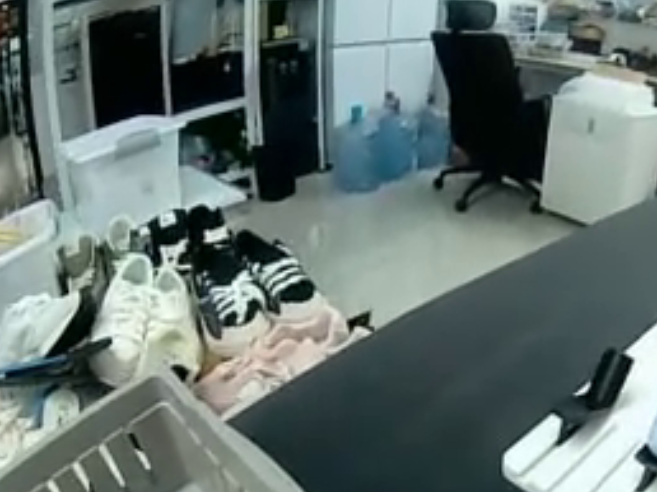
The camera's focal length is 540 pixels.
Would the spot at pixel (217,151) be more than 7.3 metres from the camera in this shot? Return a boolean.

False

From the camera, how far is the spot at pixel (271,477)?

Approx. 0.22 metres.

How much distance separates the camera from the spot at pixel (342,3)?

Approx. 3.12 metres.

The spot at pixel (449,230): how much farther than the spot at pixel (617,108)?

Approx. 0.48 metres.

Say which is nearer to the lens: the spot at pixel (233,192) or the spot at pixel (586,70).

The spot at pixel (233,192).

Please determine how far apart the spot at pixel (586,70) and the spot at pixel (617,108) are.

Approx. 0.76 metres.

